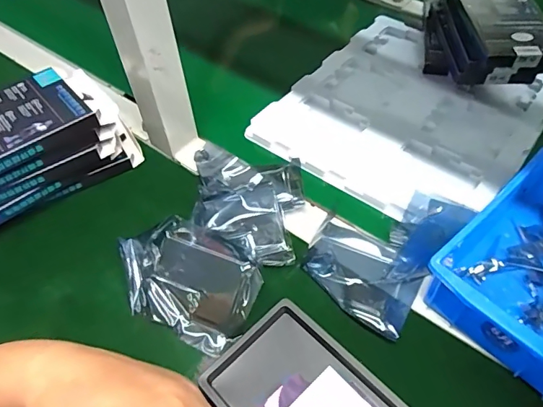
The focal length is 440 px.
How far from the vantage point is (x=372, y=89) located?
0.56 m

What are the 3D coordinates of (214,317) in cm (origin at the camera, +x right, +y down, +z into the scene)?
(-4.7, 9.6, 37.4)

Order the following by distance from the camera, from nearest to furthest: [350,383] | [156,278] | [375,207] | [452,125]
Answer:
[350,383]
[156,278]
[375,207]
[452,125]

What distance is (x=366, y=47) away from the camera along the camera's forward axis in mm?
624

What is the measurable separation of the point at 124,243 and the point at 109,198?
0.09m

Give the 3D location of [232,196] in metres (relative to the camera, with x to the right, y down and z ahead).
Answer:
(-0.037, -0.007, 0.430)

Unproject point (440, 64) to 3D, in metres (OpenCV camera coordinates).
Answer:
(0.220, -0.182, 0.568)

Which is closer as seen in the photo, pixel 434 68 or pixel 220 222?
pixel 220 222

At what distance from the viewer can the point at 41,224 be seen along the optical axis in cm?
45.4

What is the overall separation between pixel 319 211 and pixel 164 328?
0.615ft

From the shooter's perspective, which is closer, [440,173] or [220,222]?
[220,222]

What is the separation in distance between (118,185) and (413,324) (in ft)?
1.08

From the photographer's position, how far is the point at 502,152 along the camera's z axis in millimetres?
477

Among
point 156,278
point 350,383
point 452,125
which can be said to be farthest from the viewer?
point 452,125

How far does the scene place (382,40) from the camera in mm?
644

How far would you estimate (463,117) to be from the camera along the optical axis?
20.87 inches

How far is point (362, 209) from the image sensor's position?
467 millimetres

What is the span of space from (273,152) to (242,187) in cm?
8.8

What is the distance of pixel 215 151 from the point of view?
49.2 cm

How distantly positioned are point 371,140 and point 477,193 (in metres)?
0.13

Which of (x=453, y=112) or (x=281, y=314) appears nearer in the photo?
(x=281, y=314)

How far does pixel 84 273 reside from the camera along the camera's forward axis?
41.0 centimetres

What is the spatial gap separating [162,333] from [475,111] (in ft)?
1.43
